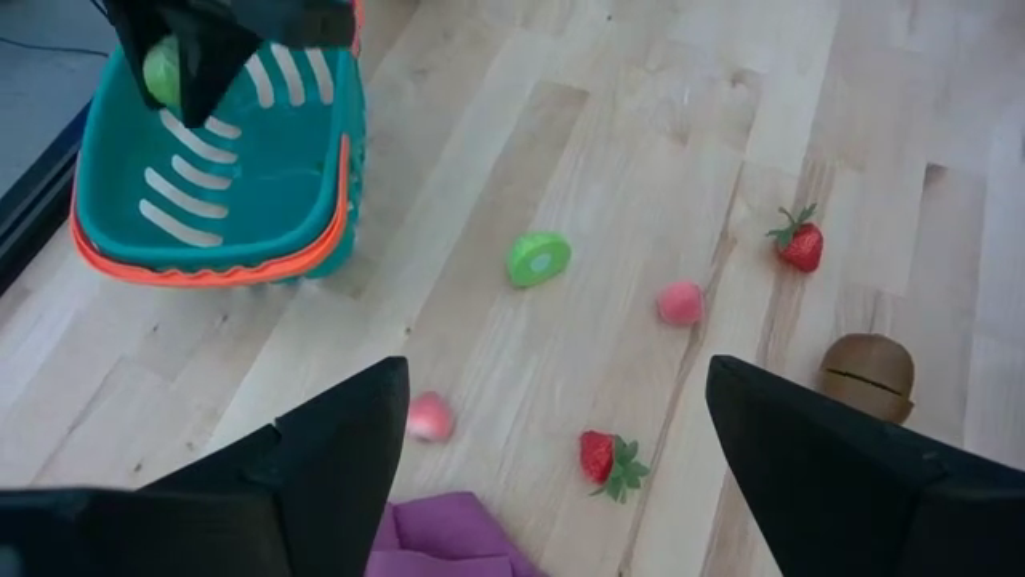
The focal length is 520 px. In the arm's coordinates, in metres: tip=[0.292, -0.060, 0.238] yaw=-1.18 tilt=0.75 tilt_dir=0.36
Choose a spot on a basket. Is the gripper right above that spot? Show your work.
Basket: pixel (218, 205)
Where the gripper would land: (524, 471)
Gap right in the image ≈ -0.242 m
Gap up in the image ≈ 0.199 m
Image right, in the arm's axes = (cos(yaw), sin(yaw)) = (cos(-1.18), sin(-1.18)) = (0.381, -0.925)
Image up, in the arm's axes = (-sin(yaw), cos(yaw)) = (0.925, 0.381)
Move = gap right × image right + gap up × image up = -0.242 × (0.381, -0.925) + 0.199 × (0.925, 0.381) = (0.092, 0.300) m
New position = tip + move = (0.292, -0.060) + (0.092, 0.300) = (0.384, 0.240) m
Distance to move = √(0.092² + 0.300²) = 0.314 m
Lined up (within 0.02 m)? 0.314 ≥ 0.02, so no
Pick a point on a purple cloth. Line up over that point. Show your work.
Purple cloth: pixel (442, 539)
Where the gripper would land: (524, 471)
Gap right in the image ≈ -0.050 m
Gap up in the image ≈ -0.039 m
Image right, in the arm's axes = (cos(yaw), sin(yaw)) = (cos(-1.18), sin(-1.18)) = (0.381, -0.925)
Image up, in the arm's axes = (-sin(yaw), cos(yaw)) = (0.925, 0.381)
Move = gap right × image right + gap up × image up = -0.050 × (0.381, -0.925) + (-0.039) × (0.925, 0.381) = (-0.055, 0.031) m
New position = tip + move = (0.292, -0.060) + (-0.055, 0.031) = (0.237, -0.029) m
Distance to move = √((-0.055)² + 0.031²) = 0.063 m
Already lined up (within 0.02 m)? 0.063 ≥ 0.02, so no
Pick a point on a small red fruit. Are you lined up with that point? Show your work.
Small red fruit: pixel (798, 239)
Where the gripper would land: (524, 471)
Gap right in the image ≈ 0.198 m
Gap up in the image ≈ 0.157 m
Image right, in the arm's axes = (cos(yaw), sin(yaw)) = (cos(-1.18), sin(-1.18)) = (0.381, -0.925)
Image up, in the arm's axes = (-sin(yaw), cos(yaw)) = (0.925, 0.381)
Move = gap right × image right + gap up × image up = 0.198 × (0.381, -0.925) + 0.157 × (0.925, 0.381) = (0.221, -0.123) m
New position = tip + move = (0.292, -0.060) + (0.221, -0.123) = (0.513, -0.183) m
Distance to move = √(0.221² + (-0.123)²) = 0.253 m
Lined up (within 0.02 m)? 0.253 ≥ 0.02, so no
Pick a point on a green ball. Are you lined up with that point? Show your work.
Green ball: pixel (162, 77)
Where the gripper would land: (524, 471)
Gap right in the image ≈ -0.204 m
Gap up in the image ≈ 0.195 m
Image right, in the arm's axes = (cos(yaw), sin(yaw)) = (cos(-1.18), sin(-1.18)) = (0.381, -0.925)
Image up, in the arm's axes = (-sin(yaw), cos(yaw)) = (0.925, 0.381)
Move = gap right × image right + gap up × image up = -0.204 × (0.381, -0.925) + 0.195 × (0.925, 0.381) = (0.103, 0.263) m
New position = tip + move = (0.292, -0.060) + (0.103, 0.263) = (0.395, 0.203) m
Distance to move = √(0.103² + 0.263²) = 0.282 m
Lined up (within 0.02 m)? 0.282 ≥ 0.02, so no
